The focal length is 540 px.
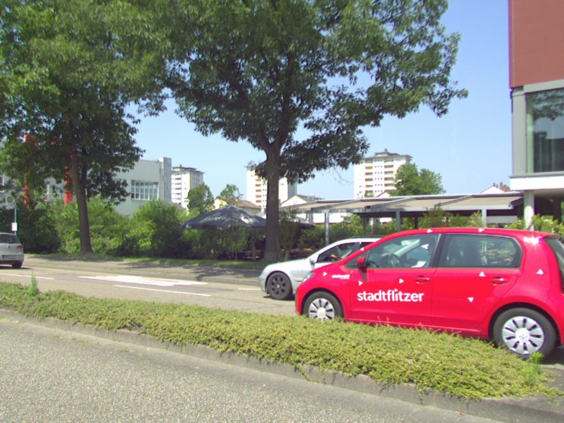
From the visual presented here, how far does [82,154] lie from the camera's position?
27563 mm

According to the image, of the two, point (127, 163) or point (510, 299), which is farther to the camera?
point (127, 163)

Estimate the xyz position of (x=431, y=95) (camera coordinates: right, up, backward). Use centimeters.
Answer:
(468, 360, -1833)

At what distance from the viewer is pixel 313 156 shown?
20337 millimetres

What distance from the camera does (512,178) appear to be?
23.5m

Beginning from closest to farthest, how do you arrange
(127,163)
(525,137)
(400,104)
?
(400,104) < (525,137) < (127,163)

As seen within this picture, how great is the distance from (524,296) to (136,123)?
25.1 meters

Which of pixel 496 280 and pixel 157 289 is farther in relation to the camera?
pixel 157 289

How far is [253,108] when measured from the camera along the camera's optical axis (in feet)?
62.2

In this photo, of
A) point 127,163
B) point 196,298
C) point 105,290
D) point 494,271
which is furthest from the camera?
point 127,163

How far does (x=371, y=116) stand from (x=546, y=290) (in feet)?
44.5

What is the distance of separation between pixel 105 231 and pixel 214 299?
35602 millimetres

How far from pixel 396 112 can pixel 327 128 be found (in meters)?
4.46

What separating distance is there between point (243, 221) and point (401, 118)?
11534 millimetres

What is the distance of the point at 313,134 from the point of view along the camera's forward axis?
20.4 metres

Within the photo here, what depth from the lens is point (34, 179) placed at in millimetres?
27769

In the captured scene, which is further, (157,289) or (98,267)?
(98,267)

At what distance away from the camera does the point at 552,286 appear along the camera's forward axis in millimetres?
6165

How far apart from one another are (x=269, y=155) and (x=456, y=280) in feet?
47.8

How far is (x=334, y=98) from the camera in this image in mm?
18866

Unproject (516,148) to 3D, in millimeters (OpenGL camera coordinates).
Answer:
(9252, 2463, -23528)

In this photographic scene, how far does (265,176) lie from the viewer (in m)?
22.7

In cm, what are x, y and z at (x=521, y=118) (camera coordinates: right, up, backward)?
(939, 361, -2345)
